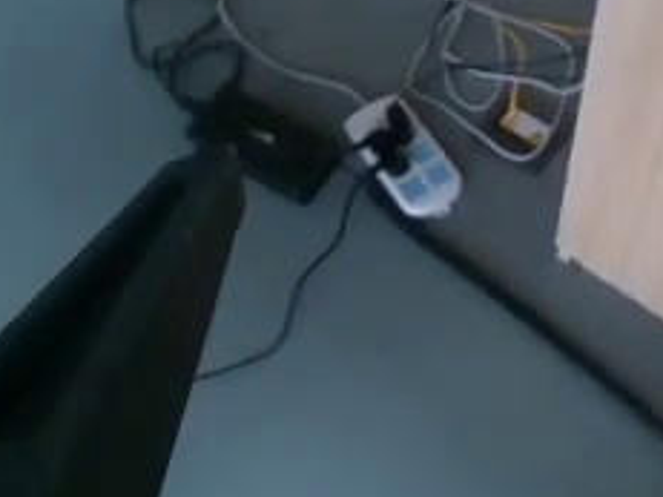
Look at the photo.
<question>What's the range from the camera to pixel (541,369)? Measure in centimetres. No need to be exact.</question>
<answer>roughly 109 cm</answer>
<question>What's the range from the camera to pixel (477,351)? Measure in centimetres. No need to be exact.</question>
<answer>roughly 110 cm</answer>
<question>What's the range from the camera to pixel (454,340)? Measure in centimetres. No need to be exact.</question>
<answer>roughly 111 cm</answer>
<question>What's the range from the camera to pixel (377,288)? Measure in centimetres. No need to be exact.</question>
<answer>roughly 115 cm</answer>
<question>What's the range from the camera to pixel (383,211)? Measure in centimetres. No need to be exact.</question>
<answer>roughly 118 cm</answer>
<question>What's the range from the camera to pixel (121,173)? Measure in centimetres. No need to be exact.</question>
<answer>roughly 124 cm</answer>
